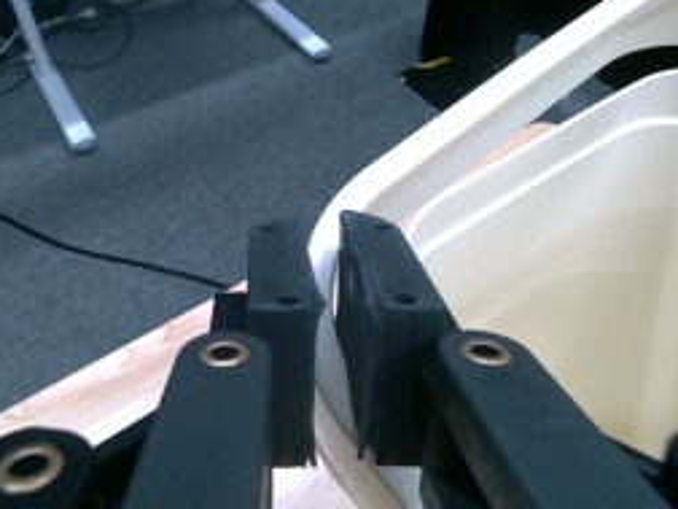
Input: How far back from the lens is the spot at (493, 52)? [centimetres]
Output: It's roughly 155.8cm from the lens.
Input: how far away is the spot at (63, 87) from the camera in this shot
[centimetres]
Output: Depth: 155.7cm.
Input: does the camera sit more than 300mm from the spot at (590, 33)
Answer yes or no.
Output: No
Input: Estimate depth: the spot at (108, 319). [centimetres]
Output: That's 117.1cm.
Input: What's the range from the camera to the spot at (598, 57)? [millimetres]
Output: 173mm, roughly.
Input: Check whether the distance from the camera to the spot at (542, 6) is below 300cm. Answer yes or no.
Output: Yes
